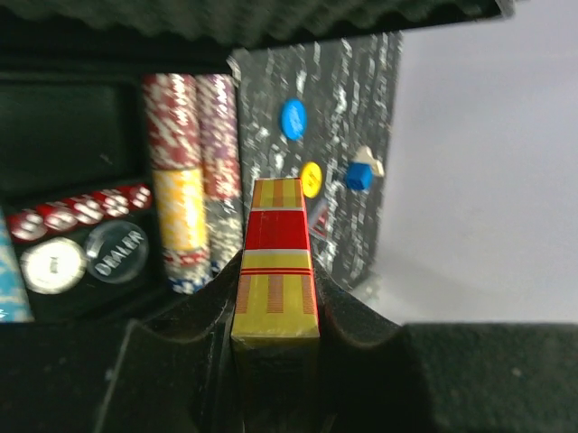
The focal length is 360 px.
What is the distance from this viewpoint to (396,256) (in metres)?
0.848

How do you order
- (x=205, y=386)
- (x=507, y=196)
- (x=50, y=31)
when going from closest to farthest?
(x=205, y=386) < (x=50, y=31) < (x=507, y=196)

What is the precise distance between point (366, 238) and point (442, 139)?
0.878 feet

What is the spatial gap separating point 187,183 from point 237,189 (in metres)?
0.058

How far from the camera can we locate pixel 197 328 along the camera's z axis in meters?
0.074

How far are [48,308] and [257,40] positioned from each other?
0.255 meters

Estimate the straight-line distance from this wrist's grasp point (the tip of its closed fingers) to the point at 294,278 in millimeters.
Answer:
49

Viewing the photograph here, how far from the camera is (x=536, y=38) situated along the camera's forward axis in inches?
25.44

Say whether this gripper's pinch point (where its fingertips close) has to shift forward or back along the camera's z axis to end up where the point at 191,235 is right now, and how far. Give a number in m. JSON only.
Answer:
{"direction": "forward", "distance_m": 0.144}

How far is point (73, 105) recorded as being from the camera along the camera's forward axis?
236 mm

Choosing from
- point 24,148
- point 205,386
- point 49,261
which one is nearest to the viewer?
point 205,386

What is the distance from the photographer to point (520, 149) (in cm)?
68.3

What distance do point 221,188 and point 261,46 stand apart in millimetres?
124

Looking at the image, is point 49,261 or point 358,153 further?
point 358,153

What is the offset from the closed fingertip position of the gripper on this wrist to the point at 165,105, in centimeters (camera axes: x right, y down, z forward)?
(-8.2, -10.1, 10.5)

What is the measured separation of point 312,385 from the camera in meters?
0.090

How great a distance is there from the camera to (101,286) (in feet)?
0.905

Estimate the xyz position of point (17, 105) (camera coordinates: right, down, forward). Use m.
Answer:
(-0.159, -0.068, 0.210)

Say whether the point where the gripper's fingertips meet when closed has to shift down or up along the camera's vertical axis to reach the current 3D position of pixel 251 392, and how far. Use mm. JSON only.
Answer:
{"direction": "down", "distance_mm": 27}

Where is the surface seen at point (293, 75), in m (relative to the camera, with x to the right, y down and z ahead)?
(0.014, -0.183, 0.447)

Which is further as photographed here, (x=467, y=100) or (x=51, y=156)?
(x=467, y=100)

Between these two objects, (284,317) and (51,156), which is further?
(51,156)

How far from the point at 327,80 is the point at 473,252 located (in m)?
0.501

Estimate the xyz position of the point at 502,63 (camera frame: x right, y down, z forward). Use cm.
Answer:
(42.7, -30.3, 67.8)

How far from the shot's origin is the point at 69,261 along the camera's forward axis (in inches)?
9.81

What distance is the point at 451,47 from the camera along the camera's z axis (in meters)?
0.718

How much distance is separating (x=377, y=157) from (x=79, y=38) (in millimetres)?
624
